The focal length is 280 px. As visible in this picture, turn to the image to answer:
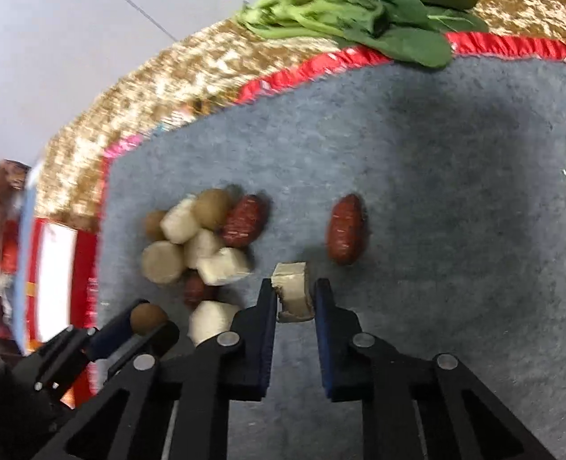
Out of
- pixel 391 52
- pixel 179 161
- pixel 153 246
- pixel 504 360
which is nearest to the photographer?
pixel 504 360

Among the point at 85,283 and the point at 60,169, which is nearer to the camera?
the point at 85,283

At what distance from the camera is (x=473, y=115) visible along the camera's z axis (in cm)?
10.2

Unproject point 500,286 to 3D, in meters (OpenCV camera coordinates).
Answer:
(0.097, 0.027, 0.093)

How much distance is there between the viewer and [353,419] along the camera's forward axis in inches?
4.41

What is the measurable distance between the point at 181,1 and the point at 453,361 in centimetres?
33.6

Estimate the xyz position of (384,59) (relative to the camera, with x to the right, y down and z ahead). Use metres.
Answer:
(0.055, -0.093, 0.122)

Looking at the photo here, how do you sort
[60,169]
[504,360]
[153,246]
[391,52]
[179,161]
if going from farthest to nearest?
[60,169] > [179,161] > [153,246] > [391,52] > [504,360]

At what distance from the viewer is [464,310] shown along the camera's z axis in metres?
0.10

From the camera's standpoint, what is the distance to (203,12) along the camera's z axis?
209 mm

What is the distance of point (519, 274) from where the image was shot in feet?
0.29

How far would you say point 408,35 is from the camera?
4.25 inches

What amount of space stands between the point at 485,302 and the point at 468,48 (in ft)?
0.43

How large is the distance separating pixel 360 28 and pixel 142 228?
0.20 metres

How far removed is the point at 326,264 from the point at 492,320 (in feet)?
0.28

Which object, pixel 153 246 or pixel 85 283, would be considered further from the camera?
pixel 85 283

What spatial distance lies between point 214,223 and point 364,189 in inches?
3.24

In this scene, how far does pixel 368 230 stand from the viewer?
0.408 ft

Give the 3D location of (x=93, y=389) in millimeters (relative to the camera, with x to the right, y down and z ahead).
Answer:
(-186, 158, 187)

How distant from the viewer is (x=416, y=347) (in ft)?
0.35

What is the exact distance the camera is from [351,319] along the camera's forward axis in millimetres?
87

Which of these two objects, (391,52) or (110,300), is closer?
(391,52)

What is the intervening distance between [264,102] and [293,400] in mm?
174
